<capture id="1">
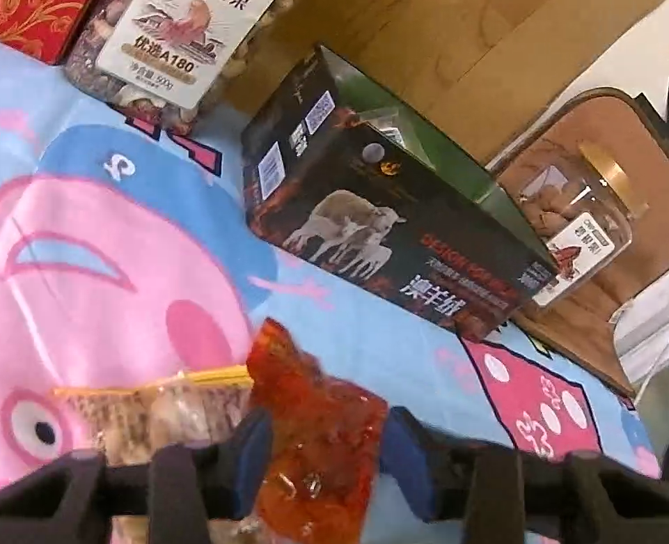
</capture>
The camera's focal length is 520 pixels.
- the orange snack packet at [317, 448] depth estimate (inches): 7.4
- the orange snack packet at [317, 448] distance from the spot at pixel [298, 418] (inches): 0.5
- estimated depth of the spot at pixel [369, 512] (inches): 7.5
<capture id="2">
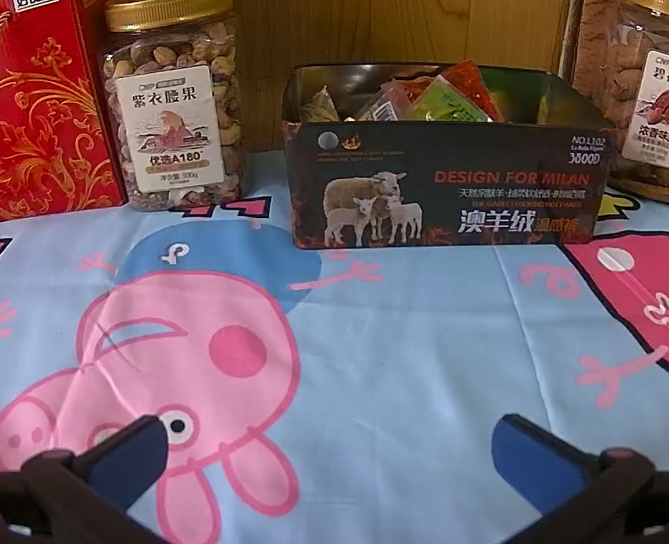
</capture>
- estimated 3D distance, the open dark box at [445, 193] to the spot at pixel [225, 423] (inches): 6.9
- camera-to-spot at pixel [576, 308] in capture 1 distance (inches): 24.2
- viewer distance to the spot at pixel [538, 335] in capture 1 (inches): 18.2
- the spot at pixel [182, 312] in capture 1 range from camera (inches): 7.7
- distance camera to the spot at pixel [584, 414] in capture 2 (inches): 8.6
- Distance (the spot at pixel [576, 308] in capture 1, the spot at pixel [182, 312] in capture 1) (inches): 22.0
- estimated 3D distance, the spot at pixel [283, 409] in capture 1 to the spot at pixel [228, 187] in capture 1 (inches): 5.5
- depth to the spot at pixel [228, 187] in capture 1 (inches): 11.1
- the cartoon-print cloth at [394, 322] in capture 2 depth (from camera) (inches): 10.5
